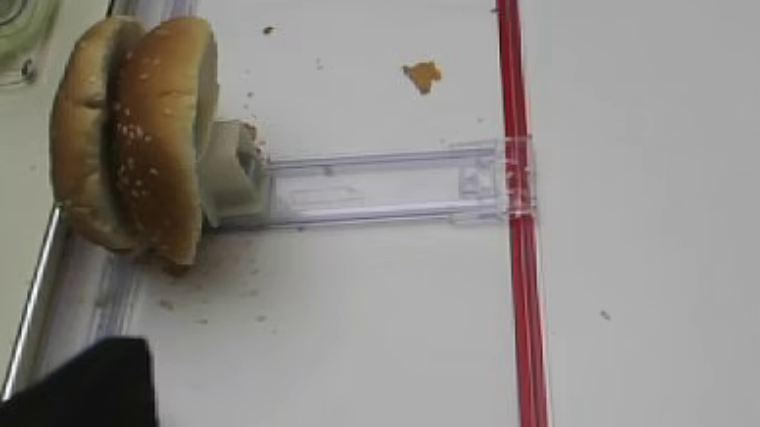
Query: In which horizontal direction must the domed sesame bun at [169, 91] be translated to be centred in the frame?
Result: right
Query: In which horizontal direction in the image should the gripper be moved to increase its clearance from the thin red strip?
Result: left
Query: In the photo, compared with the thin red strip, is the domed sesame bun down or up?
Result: up
